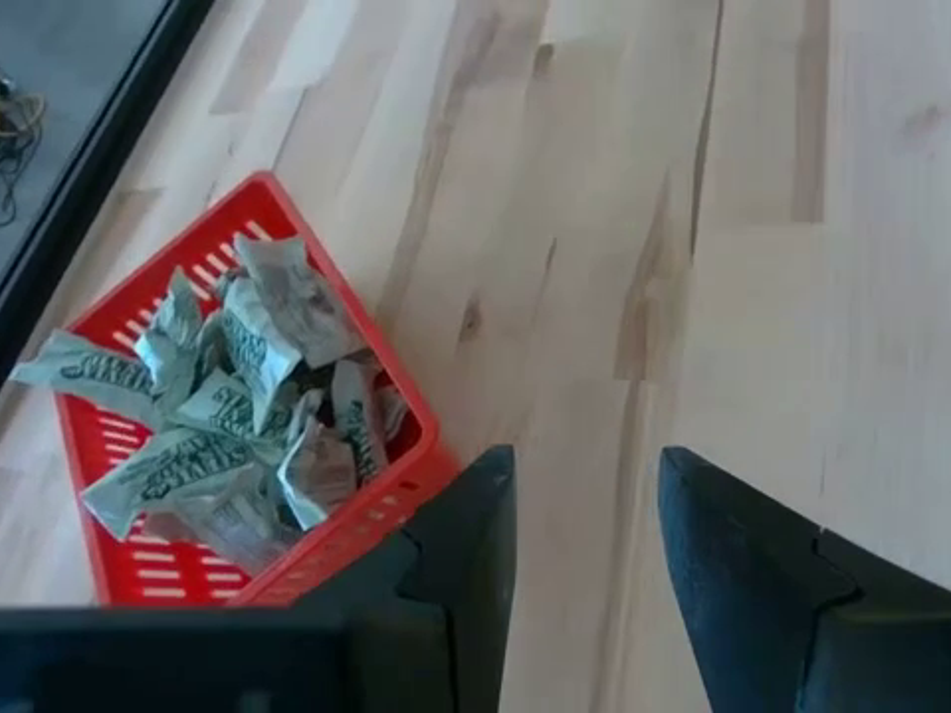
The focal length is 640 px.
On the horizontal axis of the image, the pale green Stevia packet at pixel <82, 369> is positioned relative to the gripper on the left.
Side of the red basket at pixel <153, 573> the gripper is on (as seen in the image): right
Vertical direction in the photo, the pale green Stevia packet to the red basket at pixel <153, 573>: down.
